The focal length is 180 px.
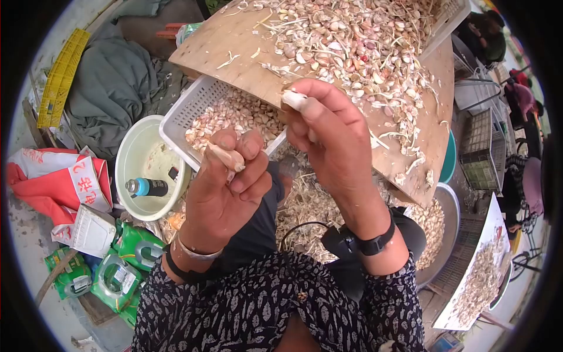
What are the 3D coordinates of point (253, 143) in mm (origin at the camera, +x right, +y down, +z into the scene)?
(-24, -30, 147)

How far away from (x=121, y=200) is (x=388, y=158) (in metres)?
1.073

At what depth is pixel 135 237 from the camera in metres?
0.573

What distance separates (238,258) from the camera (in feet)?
1.220

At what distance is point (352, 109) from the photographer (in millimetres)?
142

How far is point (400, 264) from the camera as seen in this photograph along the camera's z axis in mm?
217

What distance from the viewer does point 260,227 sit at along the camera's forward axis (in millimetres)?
369

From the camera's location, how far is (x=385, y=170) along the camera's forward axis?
37.1 centimetres

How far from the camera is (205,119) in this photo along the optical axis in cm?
64.2

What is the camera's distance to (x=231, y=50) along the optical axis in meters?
0.385

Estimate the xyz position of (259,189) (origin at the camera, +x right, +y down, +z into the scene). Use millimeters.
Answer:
(-21, 9, 169)

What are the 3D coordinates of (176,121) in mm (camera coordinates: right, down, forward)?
(-377, -210, 543)

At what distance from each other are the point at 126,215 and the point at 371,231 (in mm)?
967

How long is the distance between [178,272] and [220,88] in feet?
2.176

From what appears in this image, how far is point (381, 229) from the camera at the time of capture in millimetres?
201
